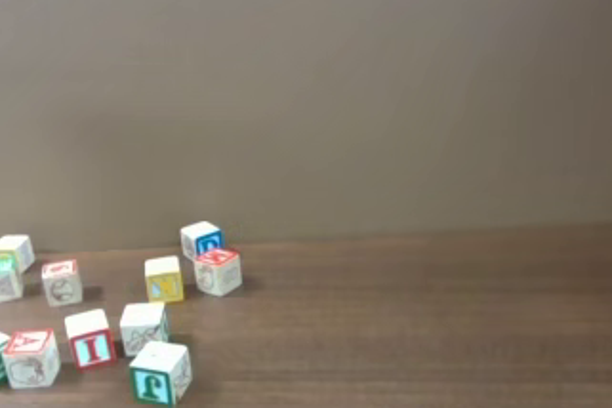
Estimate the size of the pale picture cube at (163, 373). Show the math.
Actual size ≈ 4.2 cm
Endpoints: (130, 368), (192, 378)
Size in pixels = √((192 − 130)² + (378 − 368)²) = 63 px
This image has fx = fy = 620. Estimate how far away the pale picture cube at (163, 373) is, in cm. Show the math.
Distance from the camera = focal length × actual size ÷ size in pixels = 620 × 4.2 ÷ 63 = 41.3 cm
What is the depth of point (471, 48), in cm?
54.7
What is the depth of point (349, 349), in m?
0.449
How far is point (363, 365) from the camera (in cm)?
43.0
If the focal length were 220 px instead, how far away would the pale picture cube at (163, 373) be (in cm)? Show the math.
Distance from the camera = focal length × actual size ÷ size in pixels = 220 × 4.2 ÷ 63 = 14.7 cm
